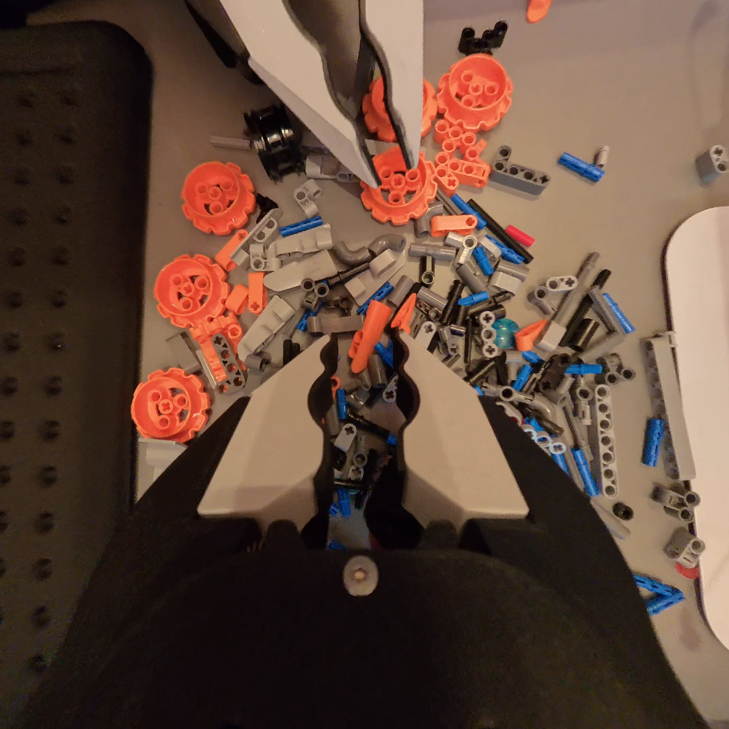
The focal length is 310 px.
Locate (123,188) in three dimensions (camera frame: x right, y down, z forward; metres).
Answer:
(-0.130, -0.095, 0.165)

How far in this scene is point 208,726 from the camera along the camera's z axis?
0.118 ft

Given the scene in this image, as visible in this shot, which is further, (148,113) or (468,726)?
(148,113)

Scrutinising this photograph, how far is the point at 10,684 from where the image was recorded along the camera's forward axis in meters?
0.142

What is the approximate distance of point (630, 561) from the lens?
0.154 m

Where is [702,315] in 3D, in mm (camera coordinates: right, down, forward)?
(174, -25, 157)

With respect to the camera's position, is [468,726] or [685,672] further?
[685,672]

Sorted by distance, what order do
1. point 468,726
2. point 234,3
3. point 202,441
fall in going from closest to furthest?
point 468,726, point 202,441, point 234,3

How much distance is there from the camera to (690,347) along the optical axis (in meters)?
0.156

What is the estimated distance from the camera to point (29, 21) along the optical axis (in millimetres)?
188

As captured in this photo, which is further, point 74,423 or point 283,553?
point 74,423

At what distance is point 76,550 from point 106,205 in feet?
0.568

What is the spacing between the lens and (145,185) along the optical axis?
177 mm

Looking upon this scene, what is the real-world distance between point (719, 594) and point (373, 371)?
7.86 inches

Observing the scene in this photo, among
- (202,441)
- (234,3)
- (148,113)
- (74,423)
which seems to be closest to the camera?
(202,441)

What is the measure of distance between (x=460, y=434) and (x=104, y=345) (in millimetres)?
178

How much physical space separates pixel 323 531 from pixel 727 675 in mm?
209

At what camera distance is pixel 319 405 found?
100mm

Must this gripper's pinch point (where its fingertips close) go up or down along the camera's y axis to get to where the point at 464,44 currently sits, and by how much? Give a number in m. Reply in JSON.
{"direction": "up", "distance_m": 0.162}

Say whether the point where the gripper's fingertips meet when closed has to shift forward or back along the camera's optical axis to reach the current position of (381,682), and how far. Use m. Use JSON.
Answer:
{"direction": "back", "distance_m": 0.113}

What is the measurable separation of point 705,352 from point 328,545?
0.218 metres

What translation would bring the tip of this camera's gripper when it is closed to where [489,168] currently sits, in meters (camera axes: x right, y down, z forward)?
(0.067, -0.090, 0.011)

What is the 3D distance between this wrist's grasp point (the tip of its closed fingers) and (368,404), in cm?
3.6

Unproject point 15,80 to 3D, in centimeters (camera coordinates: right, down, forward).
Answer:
(-18.5, -15.1, 16.2)

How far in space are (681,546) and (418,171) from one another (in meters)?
0.226

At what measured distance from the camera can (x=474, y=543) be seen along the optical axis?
6.3cm

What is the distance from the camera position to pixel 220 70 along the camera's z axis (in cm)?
18.0
